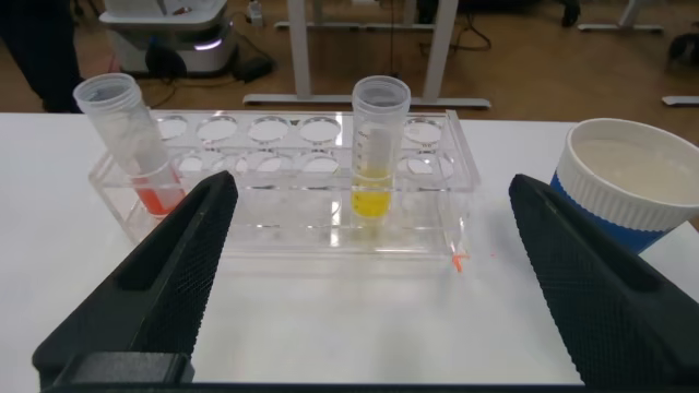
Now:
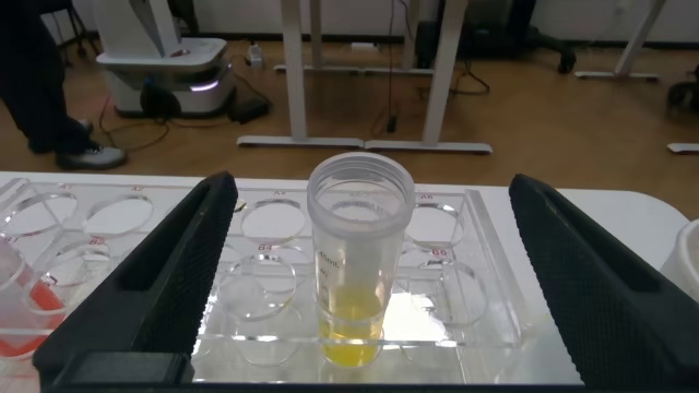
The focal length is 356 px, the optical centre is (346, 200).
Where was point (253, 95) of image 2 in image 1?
[256, 53]
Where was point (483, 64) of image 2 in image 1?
[485, 18]
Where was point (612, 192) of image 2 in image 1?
[567, 122]
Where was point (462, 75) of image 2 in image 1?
[464, 30]
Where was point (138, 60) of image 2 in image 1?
[141, 19]
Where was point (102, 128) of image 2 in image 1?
hidden
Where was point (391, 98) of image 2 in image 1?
[392, 55]
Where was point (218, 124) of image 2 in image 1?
[224, 84]
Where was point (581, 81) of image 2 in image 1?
[584, 34]
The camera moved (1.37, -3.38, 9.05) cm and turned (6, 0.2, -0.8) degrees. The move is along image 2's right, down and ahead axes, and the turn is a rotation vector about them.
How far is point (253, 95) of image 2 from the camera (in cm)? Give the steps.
In image 1: (256, 53)
Lens distortion: small
Corrected for the turn = (256, 53) rotated by (-6, -0.2, 0.8) degrees = (260, 94)
Parallax in x = 260 − 253 = 7 px, too small to triangulate
Depth by eye ≈ 209.1 cm
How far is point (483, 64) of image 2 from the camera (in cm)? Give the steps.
In image 1: (485, 18)
Lens distortion: small
Corrected for the turn = (485, 18) rotated by (-6, -0.2, 0.8) degrees = (479, 65)
Parallax in x = 479 − 483 = -4 px, too small to triangulate
Depth by eye ≈ 254.8 cm
